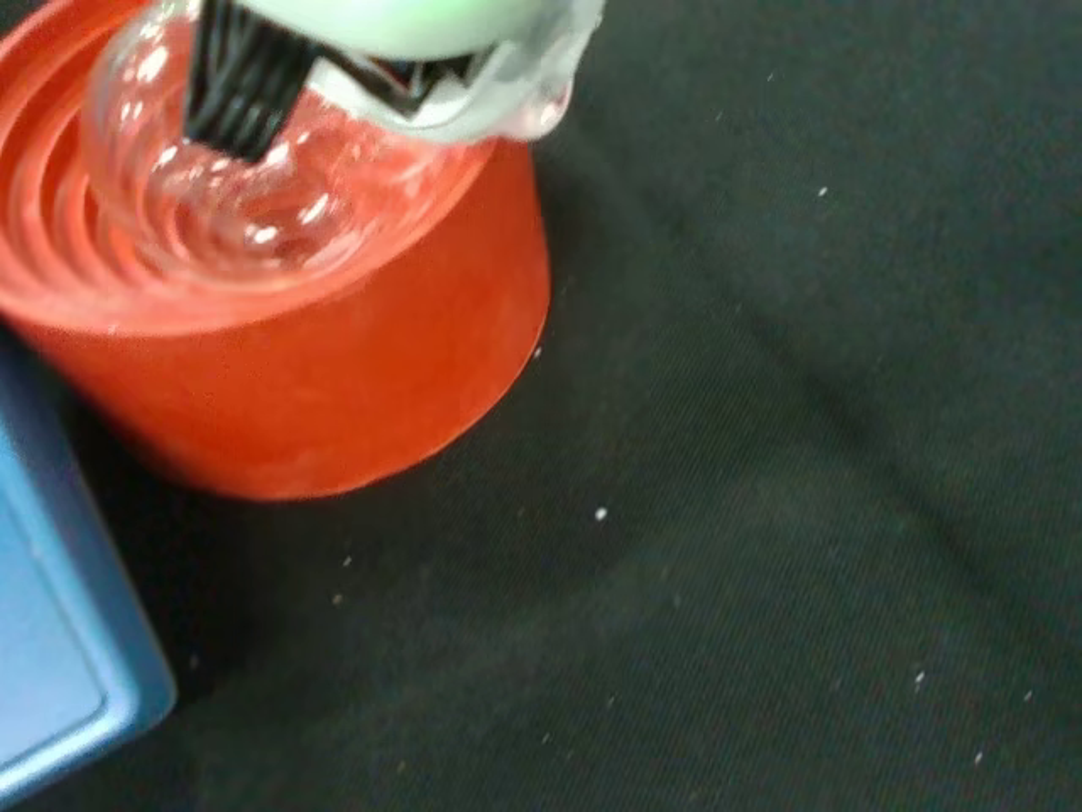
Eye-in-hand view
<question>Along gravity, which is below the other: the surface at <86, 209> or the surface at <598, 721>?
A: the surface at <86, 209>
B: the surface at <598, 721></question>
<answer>B</answer>
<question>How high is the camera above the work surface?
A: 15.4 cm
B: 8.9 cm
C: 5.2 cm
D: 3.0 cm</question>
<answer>A</answer>
